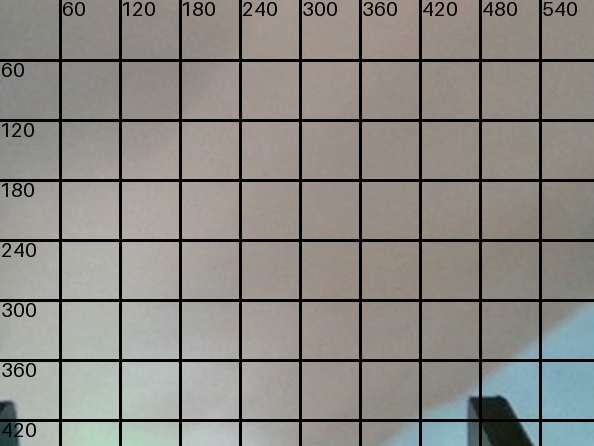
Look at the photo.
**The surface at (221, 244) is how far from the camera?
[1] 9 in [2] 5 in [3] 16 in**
[3] 16 in

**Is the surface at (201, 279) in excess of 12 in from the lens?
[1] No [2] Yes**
[2] Yes

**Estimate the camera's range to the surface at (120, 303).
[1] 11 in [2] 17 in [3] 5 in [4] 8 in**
[2] 17 in

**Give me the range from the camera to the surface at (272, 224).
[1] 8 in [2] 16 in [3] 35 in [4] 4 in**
[2] 16 in

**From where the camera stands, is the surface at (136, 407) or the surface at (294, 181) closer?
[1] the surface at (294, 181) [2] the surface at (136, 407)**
[1] the surface at (294, 181)

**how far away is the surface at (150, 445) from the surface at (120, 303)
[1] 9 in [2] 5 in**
[1] 9 in

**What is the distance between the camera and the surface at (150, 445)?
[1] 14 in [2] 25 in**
[2] 25 in

